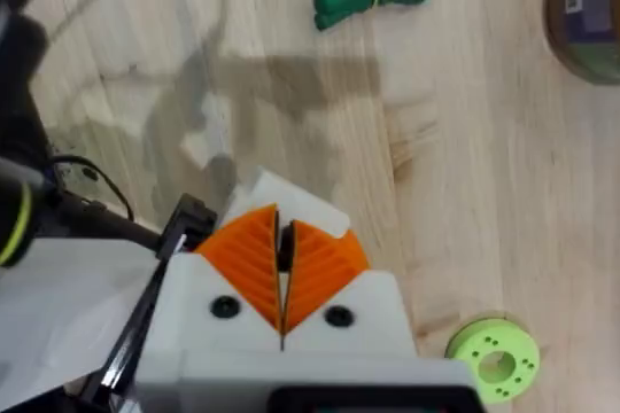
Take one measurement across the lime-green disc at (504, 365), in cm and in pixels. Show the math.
Physical size: about 9.2 cm
Edge pixels: (468, 322), (525, 390)
Size in pixels = sqrt((525 - 468)^2 + (390 - 322)^2) = 89 px
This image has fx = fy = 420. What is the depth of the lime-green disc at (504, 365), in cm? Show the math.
Depth = focal length * physical size / size in pixels = 420 * 9.2 / 89 = 43.4 cm
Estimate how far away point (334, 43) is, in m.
0.349
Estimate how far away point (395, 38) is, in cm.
35.0
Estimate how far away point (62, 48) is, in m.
0.343
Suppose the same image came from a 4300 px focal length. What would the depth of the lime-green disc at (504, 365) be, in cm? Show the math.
Depth = focal length * physical size / size in pixels = 4300 * 9.2 / 89 = 444.5 cm
